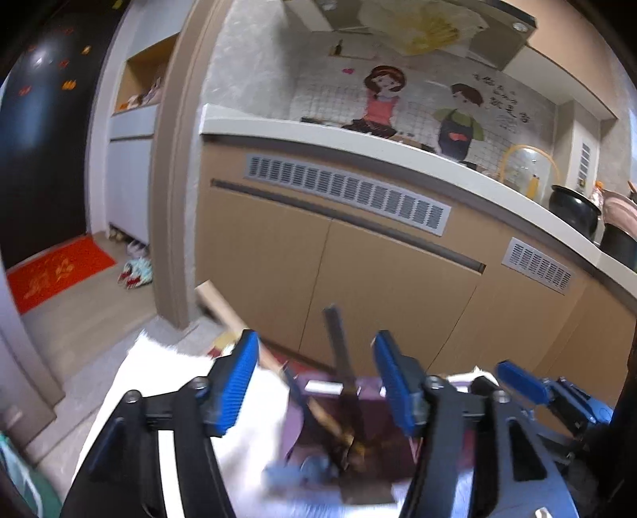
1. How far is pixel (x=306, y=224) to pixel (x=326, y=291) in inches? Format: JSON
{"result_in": 8.3}
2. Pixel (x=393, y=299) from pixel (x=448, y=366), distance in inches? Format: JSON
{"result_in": 12.5}
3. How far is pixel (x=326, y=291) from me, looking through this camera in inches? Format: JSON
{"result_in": 29.2}
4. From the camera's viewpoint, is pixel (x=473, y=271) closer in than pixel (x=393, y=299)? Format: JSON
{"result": true}
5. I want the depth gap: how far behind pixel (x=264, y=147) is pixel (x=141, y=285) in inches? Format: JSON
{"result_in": 17.9}
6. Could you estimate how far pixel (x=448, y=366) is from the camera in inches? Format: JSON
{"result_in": 26.9}
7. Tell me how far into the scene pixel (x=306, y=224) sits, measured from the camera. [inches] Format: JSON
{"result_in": 27.0}
